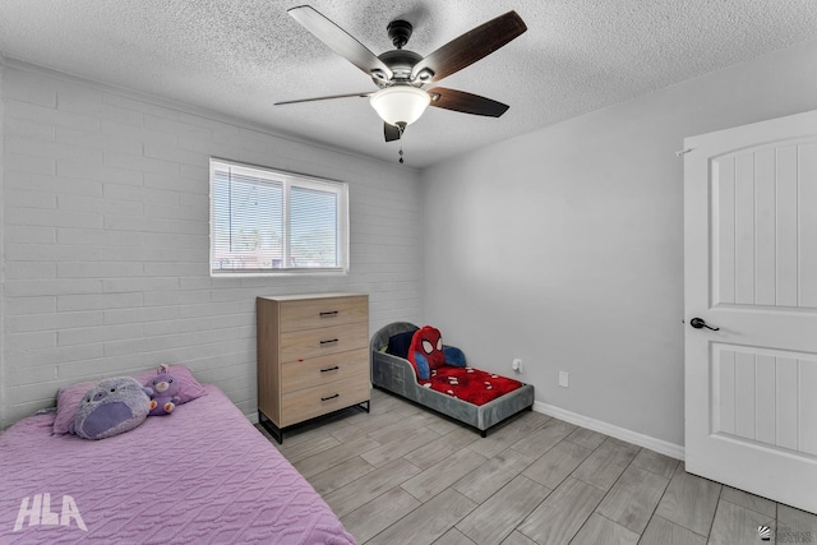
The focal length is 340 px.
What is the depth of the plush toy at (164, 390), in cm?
203.7
